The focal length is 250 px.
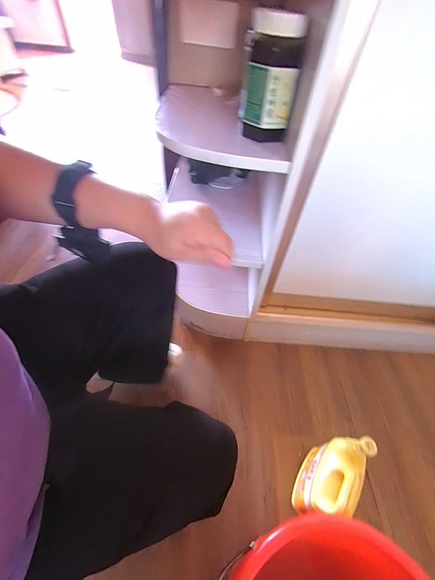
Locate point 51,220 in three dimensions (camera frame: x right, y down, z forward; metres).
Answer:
(-0.201, -0.083, 0.309)

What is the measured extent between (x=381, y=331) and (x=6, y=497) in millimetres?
865

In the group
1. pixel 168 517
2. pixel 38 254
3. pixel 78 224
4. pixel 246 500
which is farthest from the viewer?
pixel 38 254

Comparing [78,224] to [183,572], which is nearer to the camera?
[78,224]

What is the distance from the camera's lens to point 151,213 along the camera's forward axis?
11.06 inches

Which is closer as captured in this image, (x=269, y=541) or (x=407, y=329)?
(x=269, y=541)

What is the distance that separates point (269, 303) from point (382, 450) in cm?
50.2

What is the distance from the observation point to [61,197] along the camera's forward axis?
280 mm

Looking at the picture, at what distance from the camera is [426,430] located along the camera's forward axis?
68.8 cm

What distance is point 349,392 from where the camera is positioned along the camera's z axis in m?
0.740

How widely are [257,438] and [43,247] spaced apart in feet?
3.470

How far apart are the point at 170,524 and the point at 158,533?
0.019 meters

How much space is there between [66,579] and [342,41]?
799 mm

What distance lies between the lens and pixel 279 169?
0.423 m

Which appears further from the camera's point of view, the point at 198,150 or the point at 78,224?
the point at 198,150

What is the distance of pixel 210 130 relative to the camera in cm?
62.7

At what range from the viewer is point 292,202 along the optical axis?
0.483 meters

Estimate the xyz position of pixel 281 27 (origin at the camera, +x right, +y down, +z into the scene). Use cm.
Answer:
(8.7, -35.4, 34.7)

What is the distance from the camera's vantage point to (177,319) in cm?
86.0

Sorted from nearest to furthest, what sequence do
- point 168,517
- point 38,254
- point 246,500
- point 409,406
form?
point 168,517 < point 246,500 < point 409,406 < point 38,254

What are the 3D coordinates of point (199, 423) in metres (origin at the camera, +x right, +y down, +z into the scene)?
(-0.033, 0.258, 0.472)

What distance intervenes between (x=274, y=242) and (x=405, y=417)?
657mm

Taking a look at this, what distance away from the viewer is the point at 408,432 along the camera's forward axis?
2.248 ft
